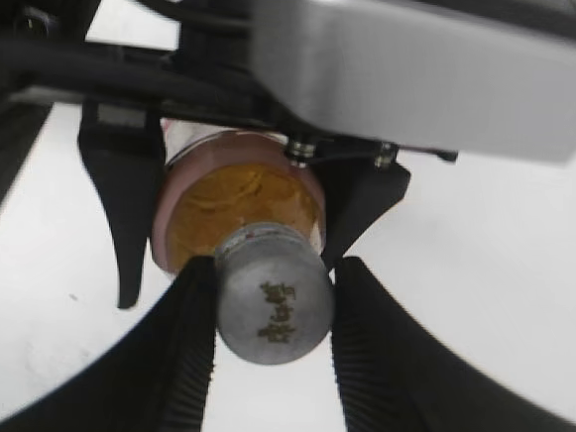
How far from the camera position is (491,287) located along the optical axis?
404 millimetres

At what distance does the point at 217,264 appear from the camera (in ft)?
0.379

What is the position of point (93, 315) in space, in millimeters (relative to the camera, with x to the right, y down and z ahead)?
(-131, 67, 332)

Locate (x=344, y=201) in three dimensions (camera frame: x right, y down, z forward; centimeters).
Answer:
(2.0, -0.5, 17.3)

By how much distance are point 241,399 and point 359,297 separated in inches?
12.41

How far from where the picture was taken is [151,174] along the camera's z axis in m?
0.136

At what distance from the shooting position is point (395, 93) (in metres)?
0.076

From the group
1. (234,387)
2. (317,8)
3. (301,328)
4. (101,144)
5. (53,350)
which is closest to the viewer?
(317,8)

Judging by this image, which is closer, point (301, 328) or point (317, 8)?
point (317, 8)

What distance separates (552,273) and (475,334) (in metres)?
0.082

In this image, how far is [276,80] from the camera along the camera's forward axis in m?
0.084

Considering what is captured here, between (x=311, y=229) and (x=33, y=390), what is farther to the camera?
(x=33, y=390)

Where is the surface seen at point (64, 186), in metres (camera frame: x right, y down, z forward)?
(-0.139, -0.018, 0.302)

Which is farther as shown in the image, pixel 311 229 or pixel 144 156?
pixel 311 229

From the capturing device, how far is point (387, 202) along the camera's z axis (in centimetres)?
17.4

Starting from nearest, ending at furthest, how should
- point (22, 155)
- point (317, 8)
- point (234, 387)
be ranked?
1. point (317, 8)
2. point (22, 155)
3. point (234, 387)

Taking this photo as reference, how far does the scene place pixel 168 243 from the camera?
0.485ft

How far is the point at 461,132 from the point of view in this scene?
83 mm

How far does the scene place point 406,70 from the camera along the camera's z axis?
7.4 cm

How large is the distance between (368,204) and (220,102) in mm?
69

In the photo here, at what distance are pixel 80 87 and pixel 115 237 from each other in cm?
4.5

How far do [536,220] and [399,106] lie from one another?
36.4 centimetres

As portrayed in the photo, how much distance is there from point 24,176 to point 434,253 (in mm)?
292
